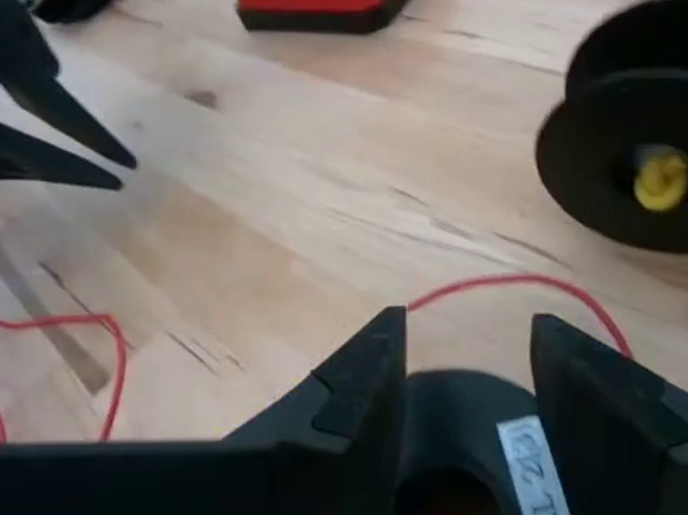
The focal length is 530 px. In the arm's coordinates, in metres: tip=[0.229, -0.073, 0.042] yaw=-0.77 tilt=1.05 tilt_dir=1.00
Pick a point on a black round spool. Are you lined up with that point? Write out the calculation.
Black round spool: at (680, 128)
Spot straight below the gripper: (517, 412)
Error right in the image: about 0.054 m
Error up in the image: about 0.049 m
Image right, in the arm's axes = (cos(yaw), sin(yaw)) = (cos(-0.77), sin(-0.77)) = (0.718, -0.696)
Image up, in the arm's axes = (-sin(yaw), cos(yaw)) = (0.696, 0.718)
Move = error right * image right + error up * image up = 0.054 * (0.718, -0.696) + 0.049 * (0.696, 0.718) = (0.073, -0.002) m
Target = tip + move = (0.229, -0.073) + (0.073, -0.002) = (0.302, -0.075) m
Length of the move = sqrt(0.073^2 + (-0.002)^2) = 0.073 m
Lined up (within 0.02 m)? 0.073 >= 0.02, so no
